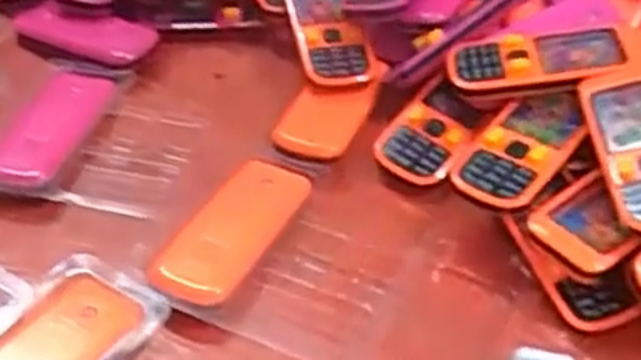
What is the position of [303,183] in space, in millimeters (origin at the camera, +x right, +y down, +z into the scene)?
(-9, 2, 474)

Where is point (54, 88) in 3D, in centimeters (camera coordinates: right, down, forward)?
(-16.7, -5.7, 53.8)

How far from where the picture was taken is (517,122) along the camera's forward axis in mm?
458

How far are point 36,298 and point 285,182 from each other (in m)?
0.142

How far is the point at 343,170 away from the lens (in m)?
0.486

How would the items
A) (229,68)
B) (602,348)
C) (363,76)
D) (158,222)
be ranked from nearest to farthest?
(602,348), (158,222), (363,76), (229,68)

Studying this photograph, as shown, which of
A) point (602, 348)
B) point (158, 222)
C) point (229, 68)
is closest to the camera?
point (602, 348)

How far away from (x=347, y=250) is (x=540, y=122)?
0.123 metres

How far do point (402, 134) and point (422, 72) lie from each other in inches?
1.90

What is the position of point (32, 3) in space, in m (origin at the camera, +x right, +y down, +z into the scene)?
(-0.199, -0.122, 0.593)

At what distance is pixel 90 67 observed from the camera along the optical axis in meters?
0.540

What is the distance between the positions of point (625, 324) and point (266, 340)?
0.550ft

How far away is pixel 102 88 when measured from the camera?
1.737ft

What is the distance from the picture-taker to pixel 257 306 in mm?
414

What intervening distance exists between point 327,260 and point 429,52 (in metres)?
0.147

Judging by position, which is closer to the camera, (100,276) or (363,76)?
(100,276)

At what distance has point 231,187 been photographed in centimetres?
47.0

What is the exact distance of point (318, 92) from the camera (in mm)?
515

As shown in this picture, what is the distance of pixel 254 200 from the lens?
0.463 m

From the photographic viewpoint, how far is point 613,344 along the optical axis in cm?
40.4

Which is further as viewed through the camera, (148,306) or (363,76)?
(363,76)

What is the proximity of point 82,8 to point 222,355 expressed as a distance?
278mm

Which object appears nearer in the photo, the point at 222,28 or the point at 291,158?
the point at 291,158
